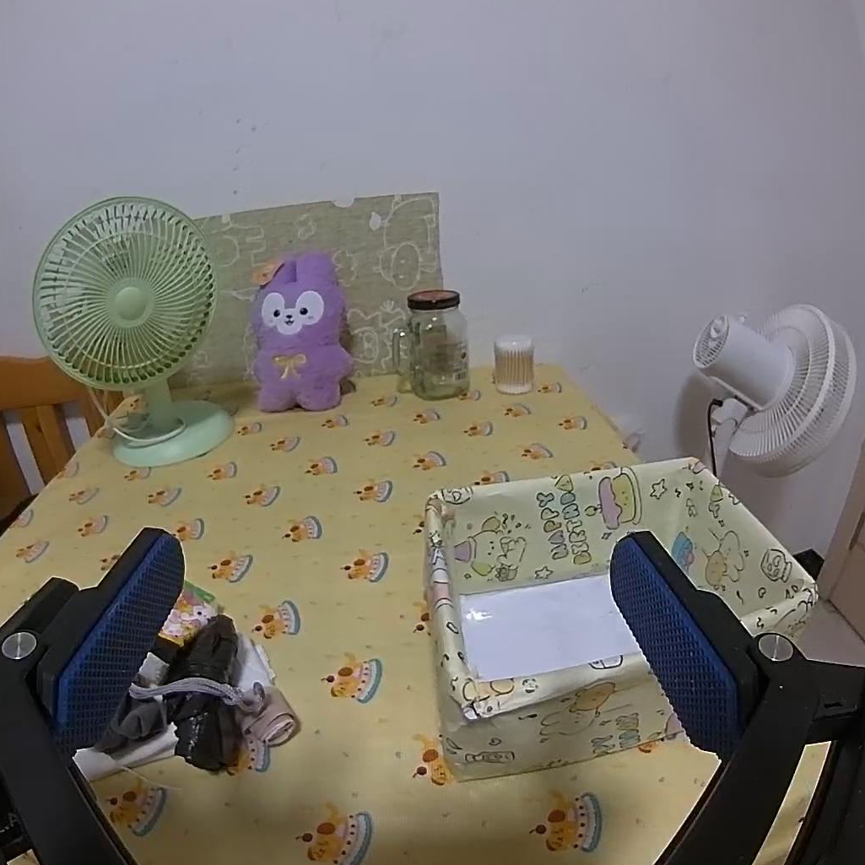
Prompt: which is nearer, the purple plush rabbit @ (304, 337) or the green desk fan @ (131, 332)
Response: the green desk fan

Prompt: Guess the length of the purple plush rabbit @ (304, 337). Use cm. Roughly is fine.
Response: around 23 centimetres

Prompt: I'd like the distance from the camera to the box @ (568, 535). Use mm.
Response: I'd say 331 millimetres.

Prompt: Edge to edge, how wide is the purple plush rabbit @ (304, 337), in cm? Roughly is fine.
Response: Best guess: 14 centimetres.

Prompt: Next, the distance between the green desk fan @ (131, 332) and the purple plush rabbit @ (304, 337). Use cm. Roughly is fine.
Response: Looks like 25 centimetres.

